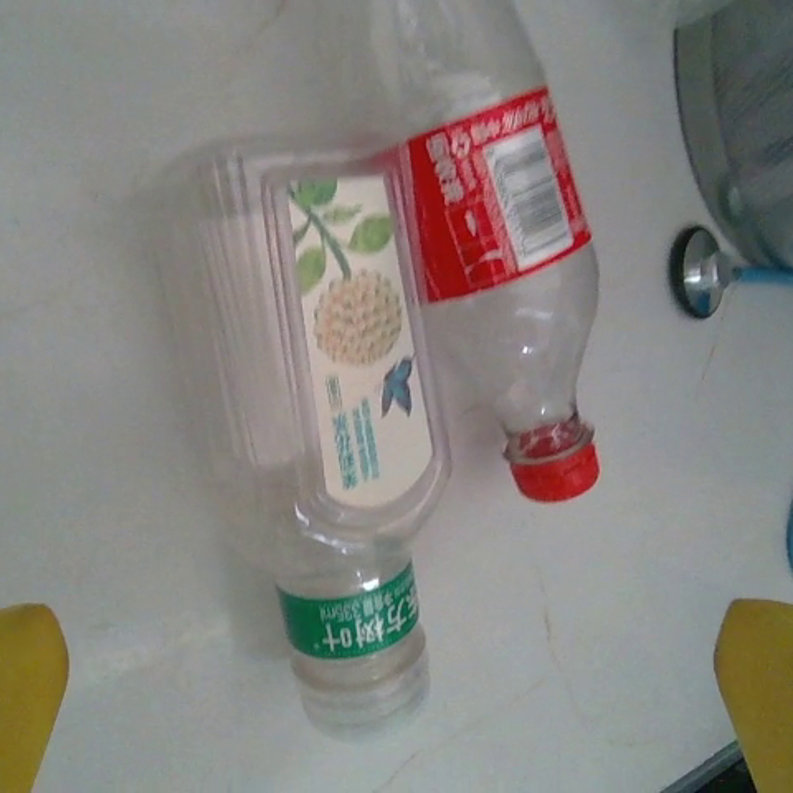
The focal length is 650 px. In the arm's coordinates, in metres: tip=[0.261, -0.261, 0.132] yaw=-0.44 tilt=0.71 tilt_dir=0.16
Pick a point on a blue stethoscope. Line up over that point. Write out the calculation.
Blue stethoscope: at (701, 271)
Spot straight below the gripper: (159, 499)
Offset right in the picture: about 0.260 m
Offset up in the picture: about 0.077 m
Picture right, in the arm's axes = (cos(yaw), sin(yaw)) = (cos(-0.44), sin(-0.44)) = (0.905, -0.426)
Picture up, in the arm's axes = (-sin(yaw), cos(yaw)) = (0.426, 0.905)
Move = offset right * picture right + offset up * picture up = 0.260 * (0.905, -0.426) + 0.077 * (0.426, 0.905) = (0.268, -0.041) m
Target = tip + move = (0.261, -0.261) + (0.268, -0.041) = (0.529, -0.302) m
Length of the move = sqrt(0.268^2 + (-0.041)^2) = 0.271 m
Lined up already (within 0.02 m)? 0.271 >= 0.02, so no
